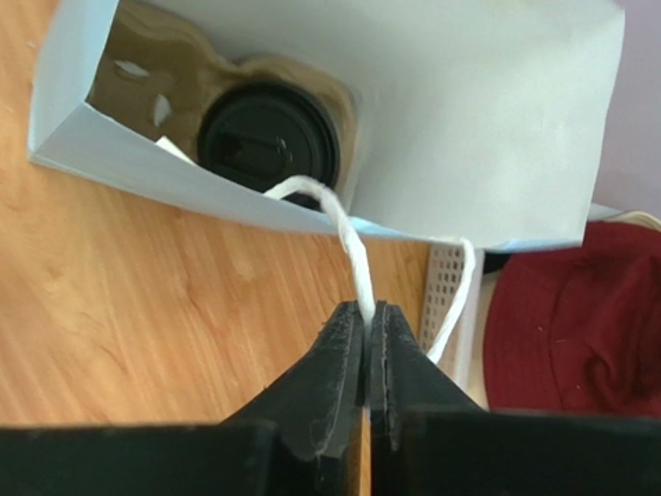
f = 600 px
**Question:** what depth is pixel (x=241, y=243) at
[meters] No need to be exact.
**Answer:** 0.47 m

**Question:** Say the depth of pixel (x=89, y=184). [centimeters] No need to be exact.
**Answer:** 41 cm

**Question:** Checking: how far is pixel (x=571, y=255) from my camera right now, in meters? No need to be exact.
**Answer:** 0.48 m

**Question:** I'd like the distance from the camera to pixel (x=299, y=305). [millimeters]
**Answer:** 493 mm

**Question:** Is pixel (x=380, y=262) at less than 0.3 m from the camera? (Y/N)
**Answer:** N

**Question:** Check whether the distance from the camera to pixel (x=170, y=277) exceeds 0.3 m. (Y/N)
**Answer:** Y

